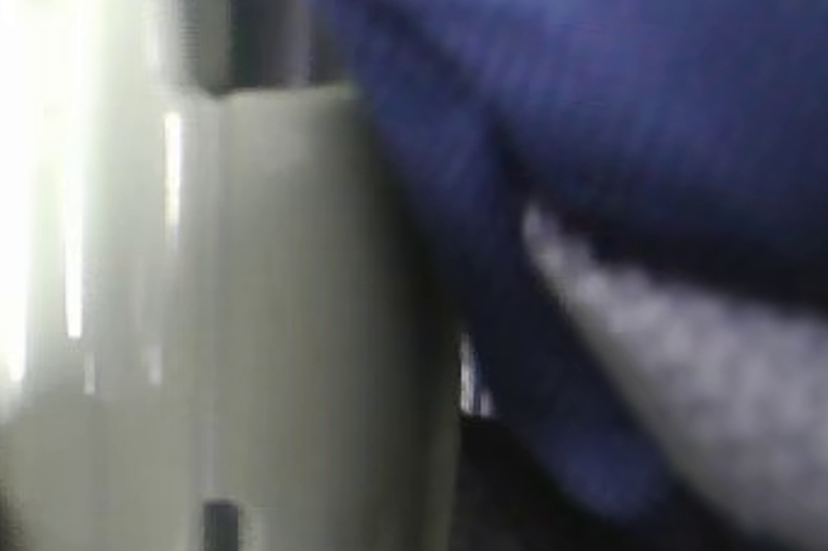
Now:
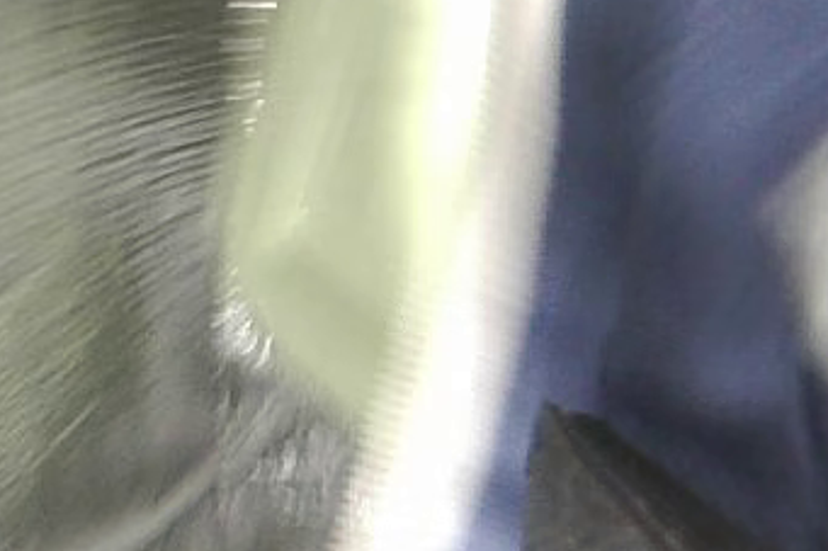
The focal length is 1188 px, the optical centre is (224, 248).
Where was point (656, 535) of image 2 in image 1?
on the gripper
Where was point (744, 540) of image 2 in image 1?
on the gripper
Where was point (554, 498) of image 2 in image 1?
on the gripper
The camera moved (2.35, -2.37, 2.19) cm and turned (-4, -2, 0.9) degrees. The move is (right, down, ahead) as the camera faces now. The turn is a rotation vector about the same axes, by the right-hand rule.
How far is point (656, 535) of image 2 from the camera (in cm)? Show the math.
Same point in image 1: it moves with the camera, so can't triangulate
Depth by eye ≈ 9.2 cm
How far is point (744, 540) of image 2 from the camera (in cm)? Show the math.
Same point in image 1: it moves with the camera, so can't triangulate
Depth by eye ≈ 9.2 cm
